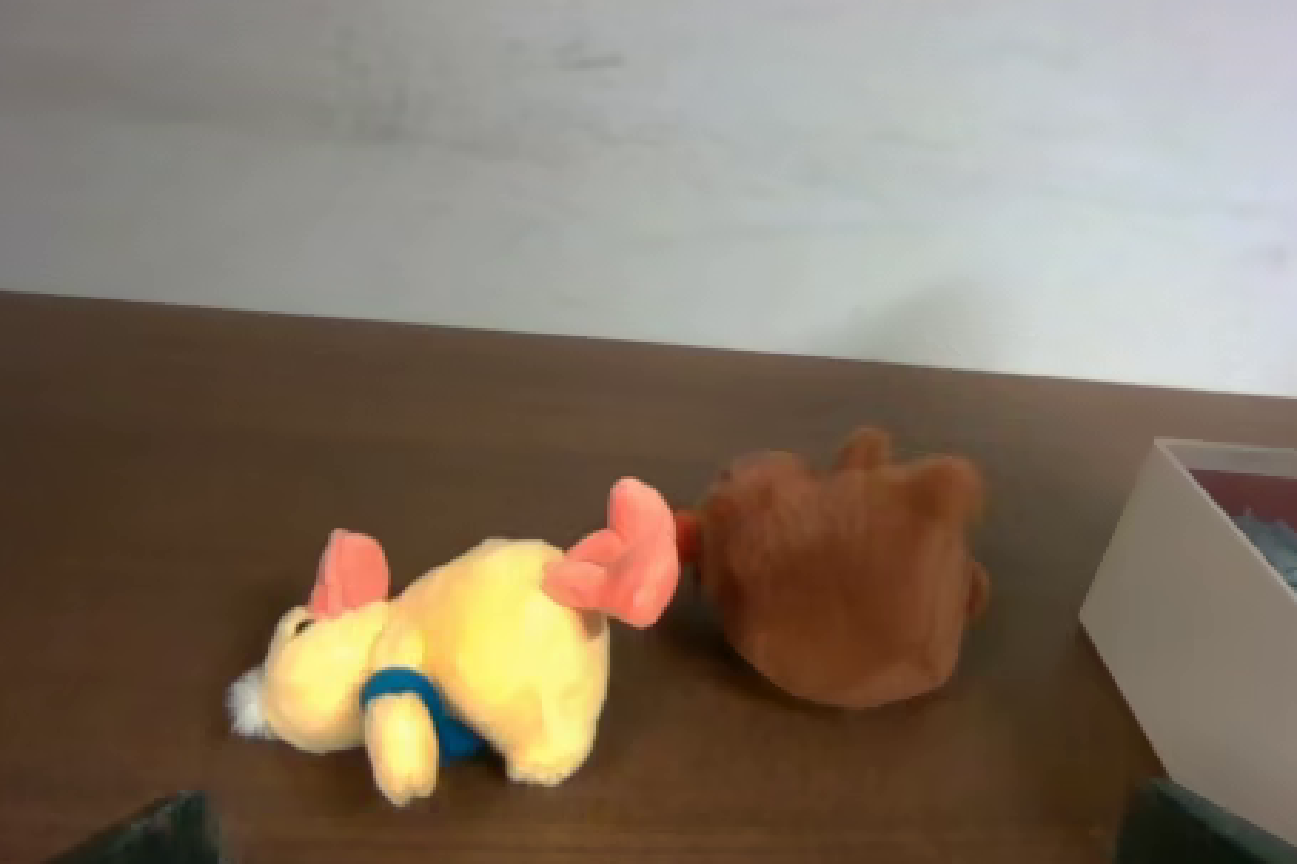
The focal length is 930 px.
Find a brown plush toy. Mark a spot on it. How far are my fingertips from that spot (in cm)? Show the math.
Where the fingertips would meet: at (674, 835), depth ~ 9.5 cm
Brown plush toy: at (828, 551), depth ~ 32.8 cm
Forward = object depth - fingertip depth = 32.8 - 9.5 = 23.3 cm
Right of the fingertips ~ 5.2 cm
Down from the fingertips ~ -1.8 cm
Distance = sqrt(forward**2 + right**2 + down**2) = sqrt(23.3**2 + 5.2**2 + (-1.8)**2) = 23.9 cm
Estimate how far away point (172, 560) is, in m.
0.39
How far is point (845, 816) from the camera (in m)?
0.31
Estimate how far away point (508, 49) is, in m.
0.54
